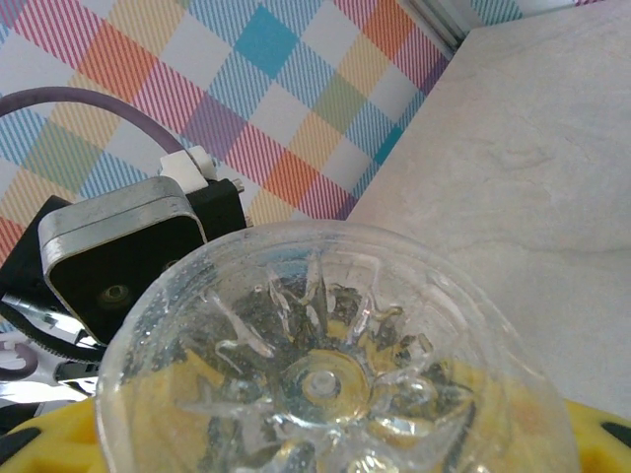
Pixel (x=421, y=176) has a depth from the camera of 64.2 centimetres.
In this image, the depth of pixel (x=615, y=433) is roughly 6.0 centimetres.
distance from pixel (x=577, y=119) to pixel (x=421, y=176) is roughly 23.0 centimetres
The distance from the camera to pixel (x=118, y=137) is 63.5 centimetres.
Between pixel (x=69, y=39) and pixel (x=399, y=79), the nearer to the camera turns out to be pixel (x=69, y=39).
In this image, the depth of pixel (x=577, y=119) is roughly 46.2 centimetres.
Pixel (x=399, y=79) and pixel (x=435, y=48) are 10.2 centimetres apart.
